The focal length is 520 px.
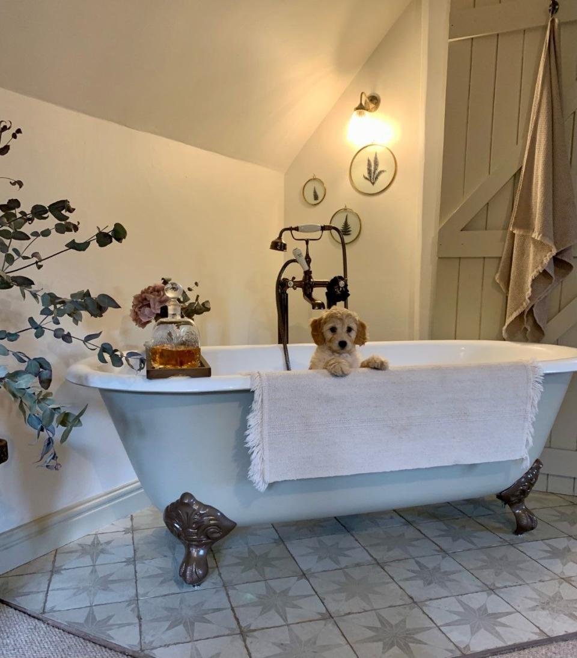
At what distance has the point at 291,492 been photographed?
5.21 feet

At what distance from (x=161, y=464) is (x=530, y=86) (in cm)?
214

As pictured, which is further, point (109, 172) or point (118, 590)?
point (109, 172)

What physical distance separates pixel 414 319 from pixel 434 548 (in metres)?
1.17

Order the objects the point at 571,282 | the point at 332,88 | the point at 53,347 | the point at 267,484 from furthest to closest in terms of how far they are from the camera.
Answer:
the point at 332,88 > the point at 571,282 > the point at 53,347 > the point at 267,484

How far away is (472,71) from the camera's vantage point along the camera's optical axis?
2305 millimetres

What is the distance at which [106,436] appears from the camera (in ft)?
6.43

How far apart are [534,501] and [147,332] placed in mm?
1779

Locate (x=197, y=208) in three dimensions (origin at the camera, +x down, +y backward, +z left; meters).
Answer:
(-0.54, -2.34, 0.41)

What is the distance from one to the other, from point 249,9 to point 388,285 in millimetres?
1408

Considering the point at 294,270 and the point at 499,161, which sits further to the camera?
the point at 294,270

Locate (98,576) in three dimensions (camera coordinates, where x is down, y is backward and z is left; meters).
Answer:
(0.77, -1.62, 0.59)

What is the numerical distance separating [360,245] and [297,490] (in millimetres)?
1556

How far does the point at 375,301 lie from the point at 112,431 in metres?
1.48

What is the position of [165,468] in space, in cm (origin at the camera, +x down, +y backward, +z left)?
(41, -152, 36)

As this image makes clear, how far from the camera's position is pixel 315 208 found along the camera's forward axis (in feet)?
9.50

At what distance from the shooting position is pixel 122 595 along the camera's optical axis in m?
1.52

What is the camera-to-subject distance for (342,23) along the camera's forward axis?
2346 mm

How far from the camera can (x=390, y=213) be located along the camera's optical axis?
267 centimetres

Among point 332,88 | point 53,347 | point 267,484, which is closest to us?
point 267,484

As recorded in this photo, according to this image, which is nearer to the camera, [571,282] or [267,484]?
[267,484]

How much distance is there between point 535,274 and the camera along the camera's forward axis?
2145mm

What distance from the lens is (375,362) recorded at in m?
1.55
